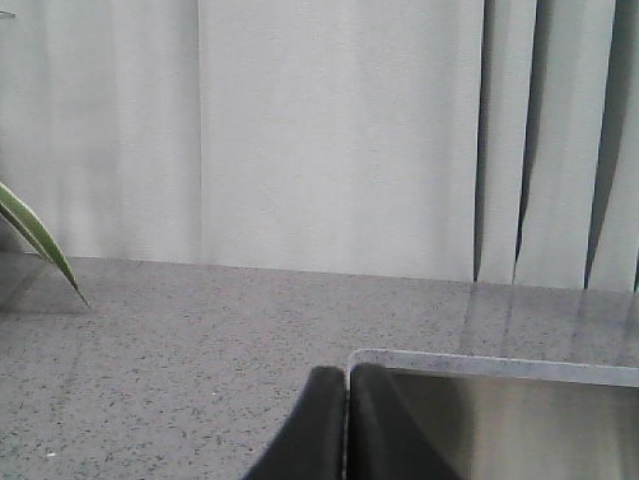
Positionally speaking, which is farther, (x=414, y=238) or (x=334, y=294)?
(x=414, y=238)

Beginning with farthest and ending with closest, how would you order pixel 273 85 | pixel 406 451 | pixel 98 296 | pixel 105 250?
pixel 105 250 → pixel 273 85 → pixel 98 296 → pixel 406 451

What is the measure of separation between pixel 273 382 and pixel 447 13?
365 millimetres

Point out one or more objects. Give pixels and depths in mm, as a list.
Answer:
- countertop [115,382]: 403 mm

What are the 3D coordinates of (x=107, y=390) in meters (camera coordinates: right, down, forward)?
(-0.133, 0.094, 0.393)

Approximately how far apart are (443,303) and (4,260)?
0.425 meters

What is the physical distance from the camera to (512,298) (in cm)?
58.4

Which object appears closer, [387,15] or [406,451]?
[406,451]

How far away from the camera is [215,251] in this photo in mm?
633

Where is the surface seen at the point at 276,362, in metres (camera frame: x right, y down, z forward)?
(-0.030, 0.086, 0.440)

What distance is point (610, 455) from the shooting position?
467 mm

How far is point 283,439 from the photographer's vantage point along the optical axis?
8.3 centimetres

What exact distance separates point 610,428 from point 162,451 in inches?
12.87

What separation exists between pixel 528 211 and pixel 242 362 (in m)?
0.326

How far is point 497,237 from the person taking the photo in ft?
2.018

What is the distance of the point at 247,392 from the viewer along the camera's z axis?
1.306ft

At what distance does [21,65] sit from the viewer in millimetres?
608

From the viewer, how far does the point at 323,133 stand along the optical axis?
60.2 centimetres
